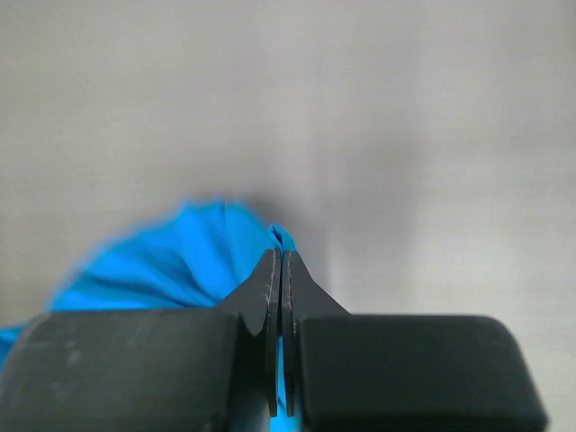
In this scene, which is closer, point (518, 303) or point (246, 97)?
point (518, 303)

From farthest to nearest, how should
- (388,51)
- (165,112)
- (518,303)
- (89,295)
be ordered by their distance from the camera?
(165,112) > (388,51) > (518,303) > (89,295)

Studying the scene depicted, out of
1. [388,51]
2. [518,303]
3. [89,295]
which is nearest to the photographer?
[89,295]

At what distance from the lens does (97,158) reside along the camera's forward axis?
382mm

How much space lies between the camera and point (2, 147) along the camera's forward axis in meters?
0.406

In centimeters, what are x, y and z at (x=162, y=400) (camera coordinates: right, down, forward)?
(-1.1, 1.6, 3.0)

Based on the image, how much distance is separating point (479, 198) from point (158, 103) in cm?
32.8

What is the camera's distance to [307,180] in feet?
1.109

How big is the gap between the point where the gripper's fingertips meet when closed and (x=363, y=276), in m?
0.194

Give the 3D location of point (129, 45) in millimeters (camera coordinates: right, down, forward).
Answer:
(-174, -185, 379)

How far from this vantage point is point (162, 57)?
1.217ft

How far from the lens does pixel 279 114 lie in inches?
13.59

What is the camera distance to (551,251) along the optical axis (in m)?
0.297

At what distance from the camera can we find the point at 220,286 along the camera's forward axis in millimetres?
270

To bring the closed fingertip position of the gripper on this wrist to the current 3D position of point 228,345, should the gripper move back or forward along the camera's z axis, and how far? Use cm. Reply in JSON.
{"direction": "back", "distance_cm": 11.1}

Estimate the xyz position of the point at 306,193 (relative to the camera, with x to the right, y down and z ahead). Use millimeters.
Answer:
(16, -22, 338)

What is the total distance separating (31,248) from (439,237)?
433 millimetres

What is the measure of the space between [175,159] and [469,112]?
0.286 m

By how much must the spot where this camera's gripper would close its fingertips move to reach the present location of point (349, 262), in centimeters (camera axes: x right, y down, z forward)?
(5.9, 2.6, 17.9)

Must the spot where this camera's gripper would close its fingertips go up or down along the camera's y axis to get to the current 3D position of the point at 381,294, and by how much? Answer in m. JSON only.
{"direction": "down", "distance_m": 0.054}

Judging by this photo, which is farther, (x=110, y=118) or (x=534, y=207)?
(x=110, y=118)

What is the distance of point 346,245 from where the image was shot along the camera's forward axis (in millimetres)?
329

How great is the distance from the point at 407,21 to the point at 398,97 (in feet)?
0.238

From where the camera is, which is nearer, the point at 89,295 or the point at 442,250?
the point at 89,295

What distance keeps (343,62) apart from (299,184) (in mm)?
124

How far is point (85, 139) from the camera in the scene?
0.386 meters

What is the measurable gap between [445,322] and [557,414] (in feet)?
1.204
